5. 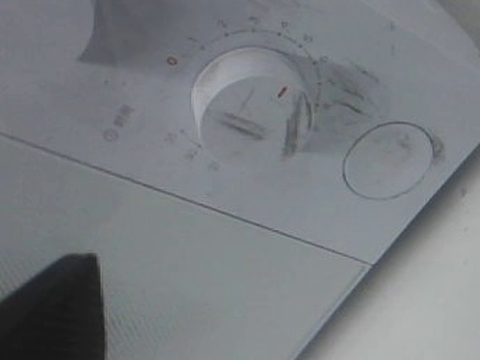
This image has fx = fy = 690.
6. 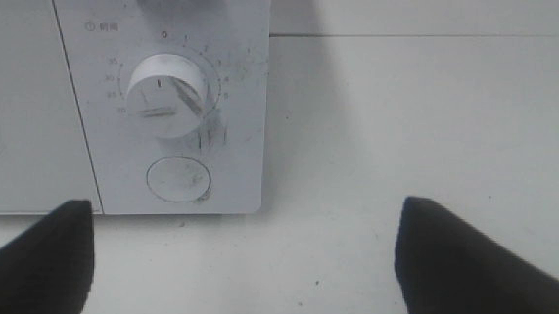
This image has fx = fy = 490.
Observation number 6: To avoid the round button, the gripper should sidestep right.
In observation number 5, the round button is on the right.
